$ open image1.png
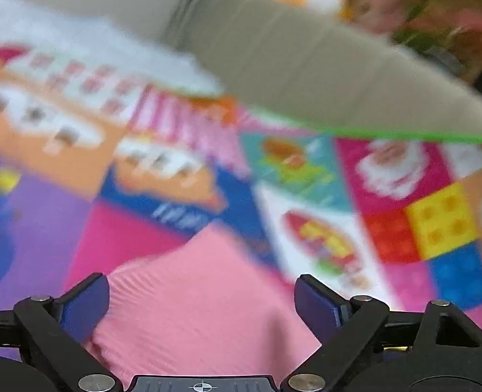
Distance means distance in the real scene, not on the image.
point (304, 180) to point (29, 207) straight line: 45.7 cm
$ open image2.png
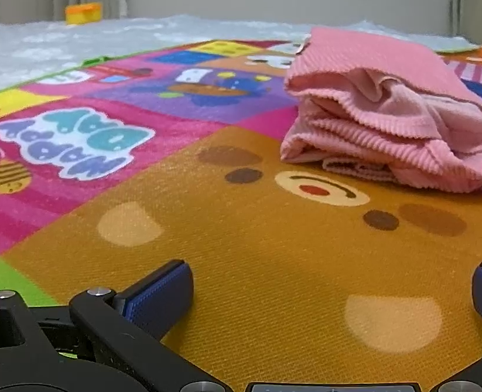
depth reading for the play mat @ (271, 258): 17.4 cm
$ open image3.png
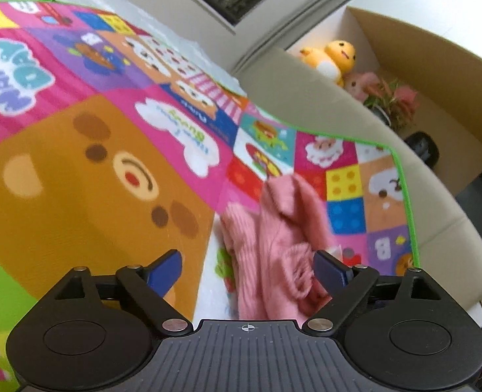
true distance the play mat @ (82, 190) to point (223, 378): 15.9 cm
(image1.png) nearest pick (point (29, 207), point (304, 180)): point (29, 207)
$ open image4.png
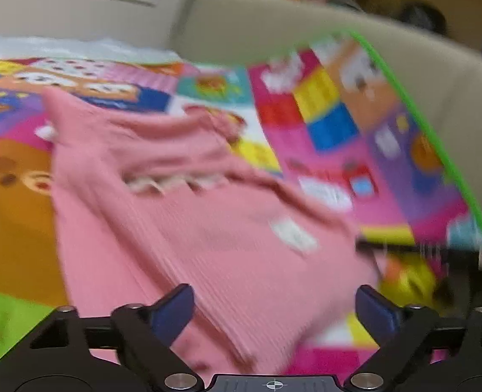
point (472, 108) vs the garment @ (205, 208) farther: point (472, 108)
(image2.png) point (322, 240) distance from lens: 18.5 cm
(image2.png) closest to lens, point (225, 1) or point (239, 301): point (239, 301)
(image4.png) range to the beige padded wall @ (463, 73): 39.1 cm
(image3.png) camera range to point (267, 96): 104.1 cm
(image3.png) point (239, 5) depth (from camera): 169.6 cm
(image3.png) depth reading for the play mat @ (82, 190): 15.0 cm
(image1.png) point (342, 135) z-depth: 66.6 cm
